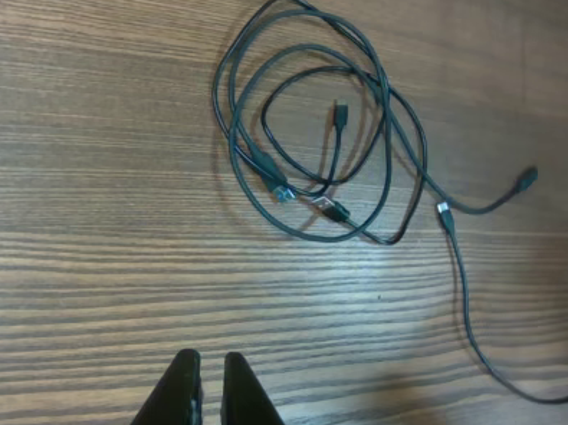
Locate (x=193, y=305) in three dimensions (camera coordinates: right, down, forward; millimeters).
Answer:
(-61, 62, 308)

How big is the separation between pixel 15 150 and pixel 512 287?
0.436 m

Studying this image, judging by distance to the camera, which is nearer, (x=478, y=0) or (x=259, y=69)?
(x=259, y=69)

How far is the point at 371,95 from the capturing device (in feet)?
1.314

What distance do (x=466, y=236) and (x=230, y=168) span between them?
232mm

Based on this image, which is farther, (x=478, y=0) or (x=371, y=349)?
(x=478, y=0)

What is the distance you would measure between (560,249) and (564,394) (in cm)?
13.9

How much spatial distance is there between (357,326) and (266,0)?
0.857ft

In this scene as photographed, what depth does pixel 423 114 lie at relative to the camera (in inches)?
16.85

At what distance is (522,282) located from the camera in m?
0.472

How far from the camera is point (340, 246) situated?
1.219ft

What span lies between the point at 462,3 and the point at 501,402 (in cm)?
36.9

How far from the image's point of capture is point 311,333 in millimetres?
352

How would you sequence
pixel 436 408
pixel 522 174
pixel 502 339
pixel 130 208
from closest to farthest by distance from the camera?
pixel 130 208
pixel 436 408
pixel 502 339
pixel 522 174

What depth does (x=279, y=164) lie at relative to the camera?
0.351 m

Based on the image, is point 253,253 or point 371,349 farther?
point 371,349

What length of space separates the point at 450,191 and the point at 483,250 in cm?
6.4

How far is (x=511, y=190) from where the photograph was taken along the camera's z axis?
475 millimetres

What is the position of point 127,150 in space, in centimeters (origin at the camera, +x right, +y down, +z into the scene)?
(-10.3, -4.1, 29.4)

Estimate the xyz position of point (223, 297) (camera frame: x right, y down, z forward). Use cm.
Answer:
(-4.2, 5.9, 32.0)

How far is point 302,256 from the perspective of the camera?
1.162 ft

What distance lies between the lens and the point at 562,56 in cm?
53.6

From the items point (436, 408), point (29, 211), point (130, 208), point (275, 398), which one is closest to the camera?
point (29, 211)
